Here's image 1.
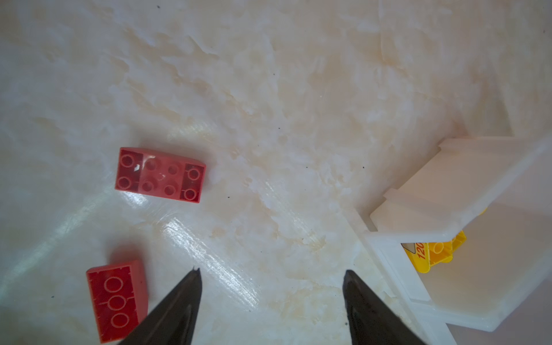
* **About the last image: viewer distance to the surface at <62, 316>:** 17.5 cm.
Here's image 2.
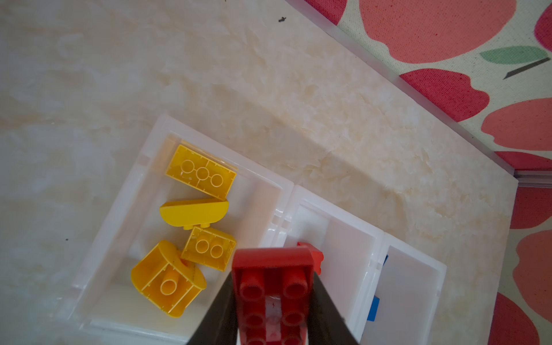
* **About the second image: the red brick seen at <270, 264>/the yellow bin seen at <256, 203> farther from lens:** The yellow bin.
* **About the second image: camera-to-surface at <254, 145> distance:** 24.5 cm.
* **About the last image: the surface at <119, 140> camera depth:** 19.8 cm.
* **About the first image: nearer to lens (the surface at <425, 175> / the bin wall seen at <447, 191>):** The bin wall seen at <447, 191>.
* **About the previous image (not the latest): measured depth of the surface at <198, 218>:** 18.8 cm.
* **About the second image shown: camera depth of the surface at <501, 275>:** 44.3 cm.
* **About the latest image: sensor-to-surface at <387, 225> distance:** 32.0 cm.
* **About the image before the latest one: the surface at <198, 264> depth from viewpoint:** 19.5 cm.
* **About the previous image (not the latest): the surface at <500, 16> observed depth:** 22.7 cm.
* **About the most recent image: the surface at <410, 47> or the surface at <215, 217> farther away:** The surface at <410, 47>.
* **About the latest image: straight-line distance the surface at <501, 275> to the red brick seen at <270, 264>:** 67.4 cm.
